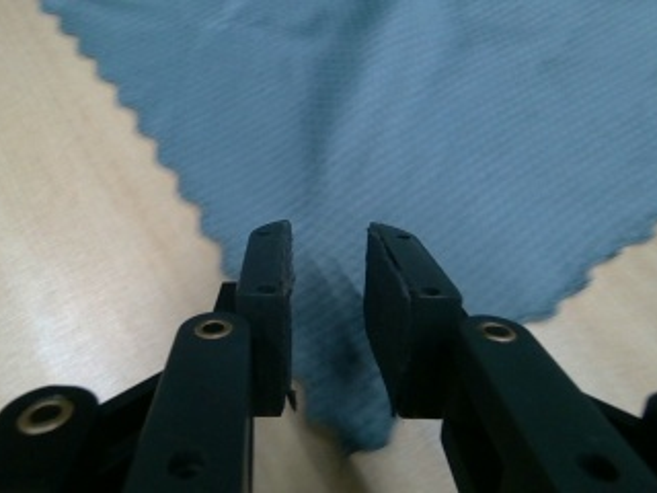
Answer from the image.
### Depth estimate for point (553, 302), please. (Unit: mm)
120 millimeters

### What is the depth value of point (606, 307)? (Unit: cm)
12.1 centimeters

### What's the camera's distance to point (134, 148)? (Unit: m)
0.128 meters

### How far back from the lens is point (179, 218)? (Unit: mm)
119 millimeters

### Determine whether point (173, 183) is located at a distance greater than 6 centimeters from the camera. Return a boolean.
true

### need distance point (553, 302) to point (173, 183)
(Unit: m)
0.107 meters

